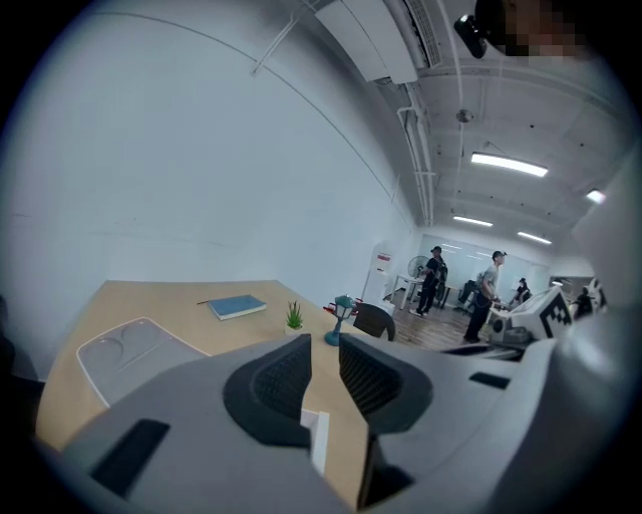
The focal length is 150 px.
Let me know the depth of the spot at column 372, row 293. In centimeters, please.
Around 243.0 centimeters
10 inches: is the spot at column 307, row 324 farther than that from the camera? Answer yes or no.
Yes
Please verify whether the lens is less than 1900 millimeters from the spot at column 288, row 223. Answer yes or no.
Yes
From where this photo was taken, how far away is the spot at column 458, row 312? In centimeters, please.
Around 367.8 centimeters
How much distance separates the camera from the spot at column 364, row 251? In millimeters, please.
Around 2109 millimeters
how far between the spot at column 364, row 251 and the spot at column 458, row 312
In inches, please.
Around 174.7 inches
